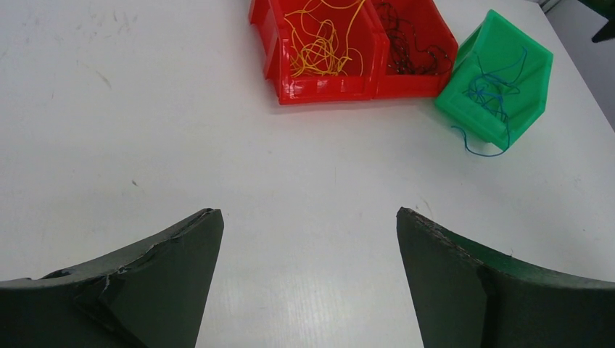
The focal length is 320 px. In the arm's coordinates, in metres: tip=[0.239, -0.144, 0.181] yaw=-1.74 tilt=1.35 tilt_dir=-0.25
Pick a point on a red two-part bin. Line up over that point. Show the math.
Red two-part bin: at (299, 90)
Spot straight below the gripper: (255, 272)
Error right in the image ~ 0.028 m
Error up in the image ~ 0.187 m
Image right, in the arm's axes = (cos(yaw), sin(yaw)) = (cos(-1.74), sin(-1.74)) = (-0.168, -0.986)
Image up, in the arm's axes = (-sin(yaw), cos(yaw)) = (0.986, -0.168)
Move = error right * image right + error up * image up = 0.028 * (-0.168, -0.986) + 0.187 * (0.986, -0.168) = (0.180, -0.059) m
Target = tip + move = (0.239, -0.144) + (0.180, -0.059) = (0.419, -0.203) m
Length of the move = sqrt(0.180**2 + (-0.059)**2) = 0.189 m
Lined up already (within 0.02 m)? 0.189 >= 0.02, so no
